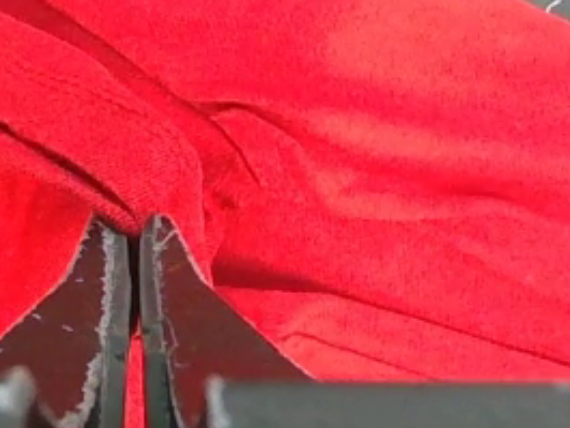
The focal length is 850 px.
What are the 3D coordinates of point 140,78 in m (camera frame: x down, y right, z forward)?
(-0.038, -0.041, 0.233)

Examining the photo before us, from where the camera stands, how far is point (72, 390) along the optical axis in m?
0.075

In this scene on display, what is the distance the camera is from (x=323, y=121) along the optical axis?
0.826 feet

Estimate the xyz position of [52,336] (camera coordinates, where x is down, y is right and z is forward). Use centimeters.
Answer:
(1.3, -2.5, 9.1)

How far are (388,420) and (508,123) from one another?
0.263m

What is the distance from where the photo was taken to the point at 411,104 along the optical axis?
10.73 inches

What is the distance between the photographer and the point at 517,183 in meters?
0.285

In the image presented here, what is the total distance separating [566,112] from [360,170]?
82 mm

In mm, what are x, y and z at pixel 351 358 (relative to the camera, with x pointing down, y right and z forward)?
(44, 19, 272)

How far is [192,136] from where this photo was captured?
240mm

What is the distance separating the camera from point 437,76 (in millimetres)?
277

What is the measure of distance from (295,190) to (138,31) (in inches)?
2.60

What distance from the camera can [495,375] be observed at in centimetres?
29.7

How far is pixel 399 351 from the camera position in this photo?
0.279 meters

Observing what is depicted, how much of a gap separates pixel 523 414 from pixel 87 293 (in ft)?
0.250

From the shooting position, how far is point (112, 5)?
22.8cm
